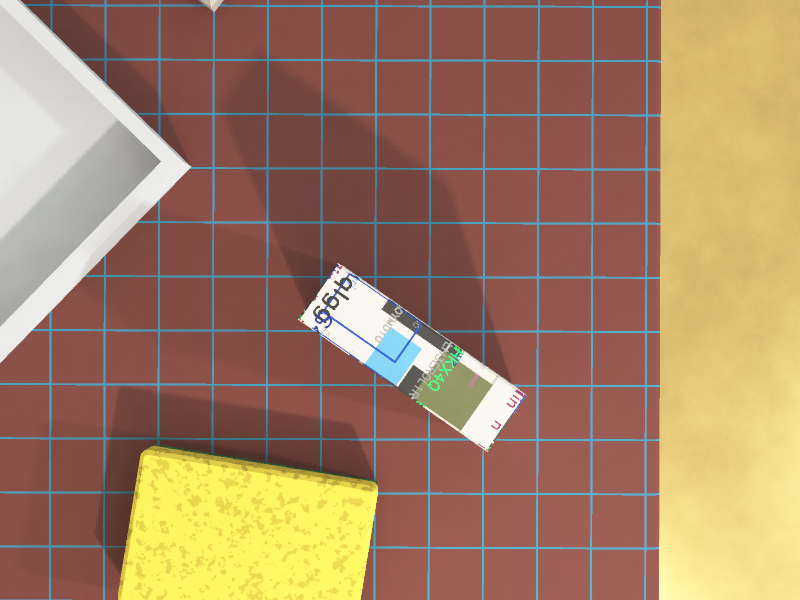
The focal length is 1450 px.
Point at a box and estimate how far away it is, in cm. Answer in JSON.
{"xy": [412, 356], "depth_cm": 57.0}
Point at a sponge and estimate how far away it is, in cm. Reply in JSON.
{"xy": [244, 530], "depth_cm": 61.9}
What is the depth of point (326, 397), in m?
0.645
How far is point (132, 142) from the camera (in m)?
0.642
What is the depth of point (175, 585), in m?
0.619
